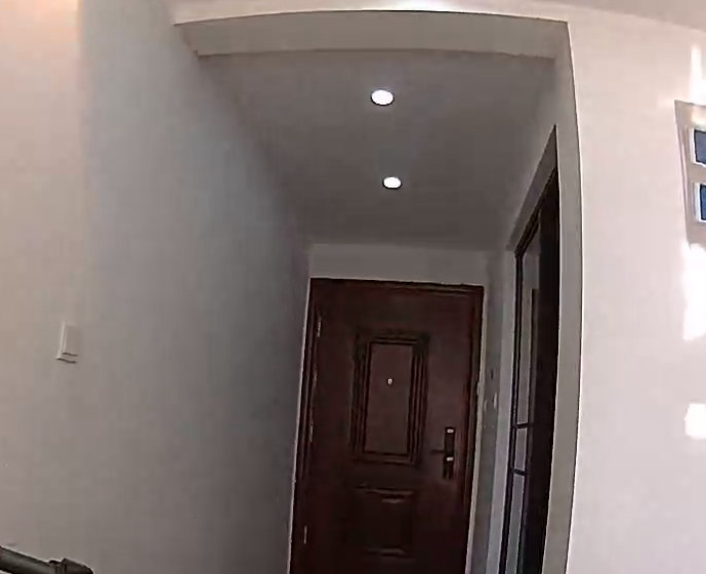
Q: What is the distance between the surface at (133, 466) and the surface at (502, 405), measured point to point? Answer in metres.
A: Approximately 2.216 metres.
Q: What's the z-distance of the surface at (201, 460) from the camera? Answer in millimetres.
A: I'd estimate 2425 millimetres.
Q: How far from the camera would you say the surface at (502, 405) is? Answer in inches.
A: Its depth is about 134.6 inches.
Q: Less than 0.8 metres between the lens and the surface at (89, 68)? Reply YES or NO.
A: NO
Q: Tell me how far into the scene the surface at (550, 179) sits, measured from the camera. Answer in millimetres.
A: 2434 millimetres.
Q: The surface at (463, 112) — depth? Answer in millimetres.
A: That's 2576 millimetres.
